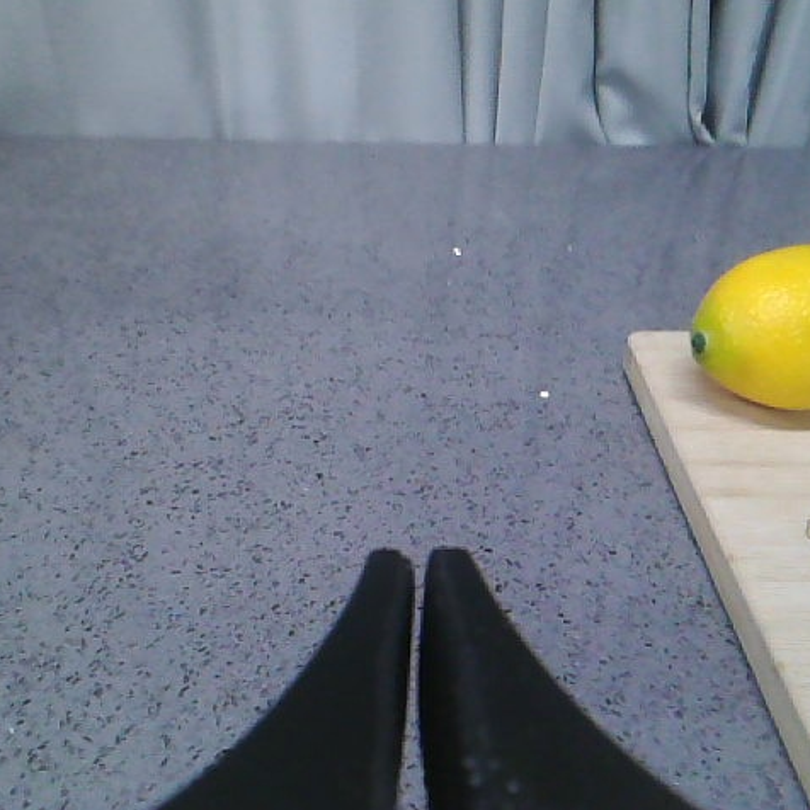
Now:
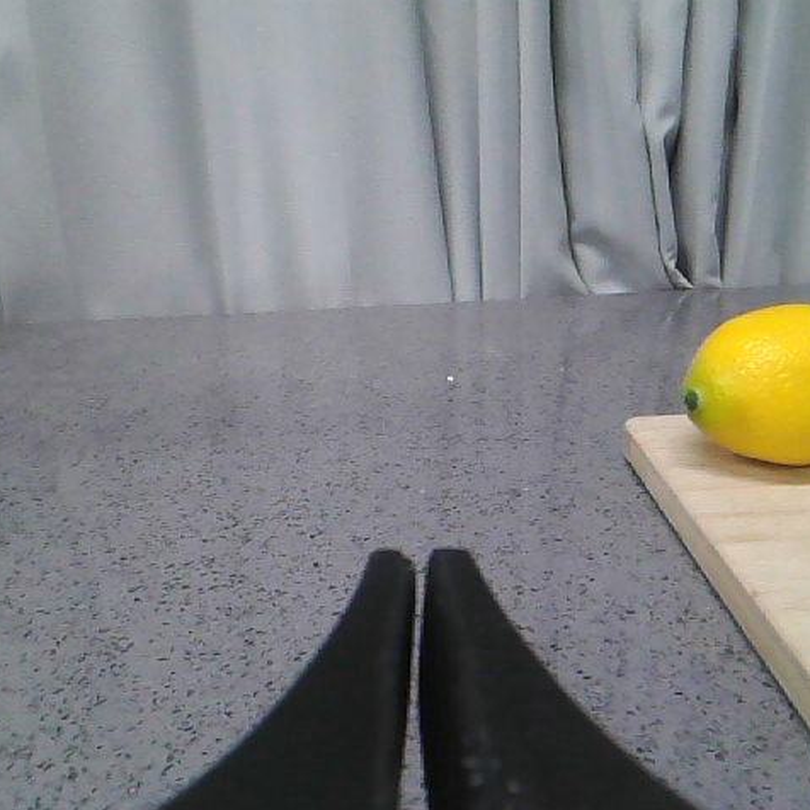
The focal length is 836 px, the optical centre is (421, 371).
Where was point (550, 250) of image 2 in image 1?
[571, 93]
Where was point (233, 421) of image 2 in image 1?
[236, 289]
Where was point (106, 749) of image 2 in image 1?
[127, 666]
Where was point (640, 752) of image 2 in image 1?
[608, 705]
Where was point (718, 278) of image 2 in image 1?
[743, 135]
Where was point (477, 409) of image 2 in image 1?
[482, 293]
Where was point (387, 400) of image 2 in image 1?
[391, 275]
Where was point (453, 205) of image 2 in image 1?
[472, 35]
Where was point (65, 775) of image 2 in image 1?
[91, 690]
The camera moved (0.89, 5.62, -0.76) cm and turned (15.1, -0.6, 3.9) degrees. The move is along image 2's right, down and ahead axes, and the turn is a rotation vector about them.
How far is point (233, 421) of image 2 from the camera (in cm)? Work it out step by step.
Same point in image 1: (236, 289)
Lens distortion: small
With the camera's turn undone = (236, 289) rotated by (-15.1, 0.6, -3.9) degrees = (246, 523)
Shift in y = 523 − 421 = 102 px
Pixels from centre = 523 − 371 = 152 px
Depth = (focal length × move down − pixels from centre × move ahead) ÷ shift = (836 × 5.62 − 152 × (-0.76)) ÷ 102 = (4698.32 − (-115.52)) ÷ 102 = 4813.84 ÷ 102 = 47.2 cm
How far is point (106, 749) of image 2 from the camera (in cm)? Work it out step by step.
Same point in image 1: (127, 666)
Lens distortion: small
With the camera's turn undone = (127, 666) rotated by (-15.1, 0.6, -3.9) degrees = (126, 968)
Shift in y = 968 − 749 = 219 px
Pixels from centre = 968 − 371 = 597 px
Depth = (focal length × move down − pixels from centre × move ahead) ÷ shift = (836 × 5.62 − 597 × (-0.76)) ÷ 219 = (4698.32 − (-453.72)) ÷ 219 = 5152.04 ÷ 219 = 23.5 cm
